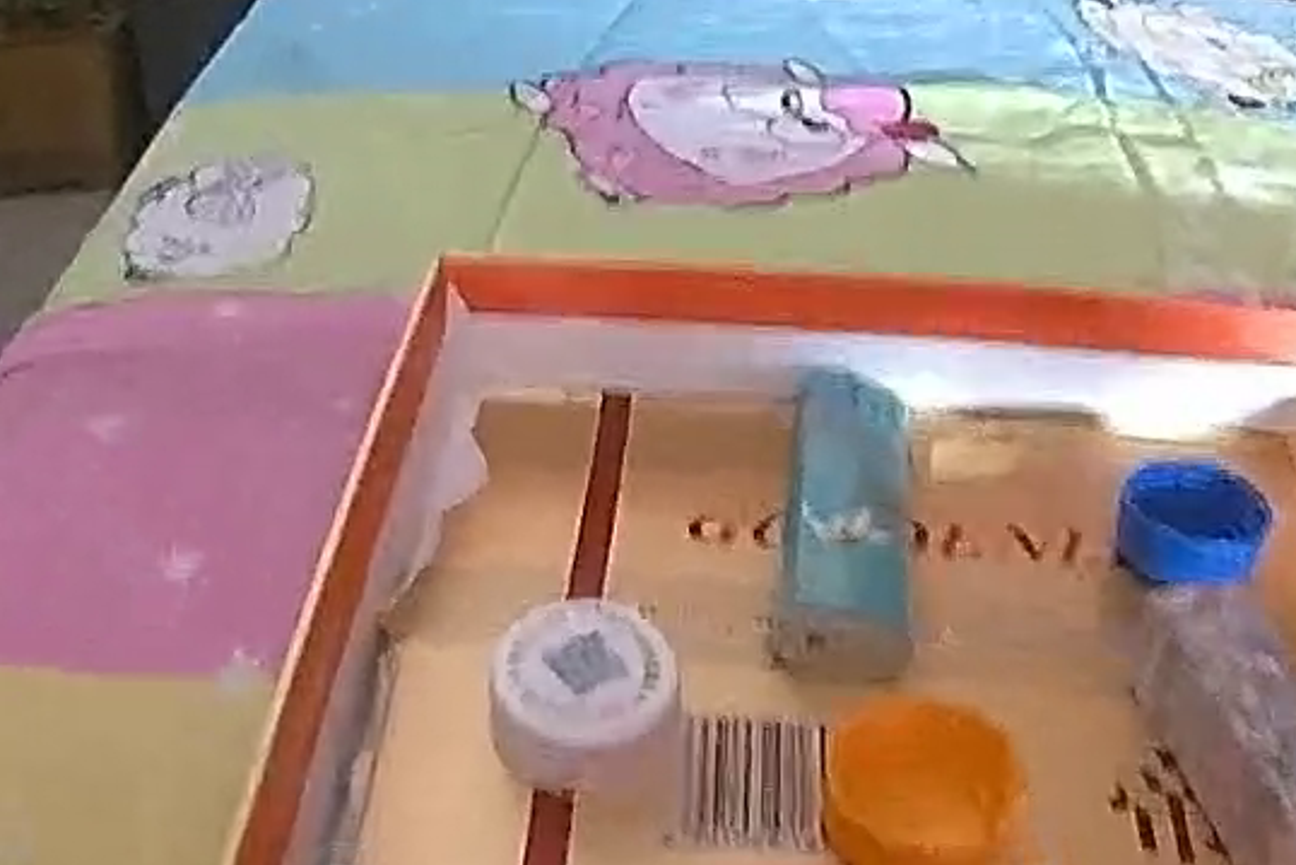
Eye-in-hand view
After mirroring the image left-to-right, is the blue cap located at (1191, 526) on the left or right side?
left

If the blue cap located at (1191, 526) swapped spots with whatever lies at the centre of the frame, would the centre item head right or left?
right

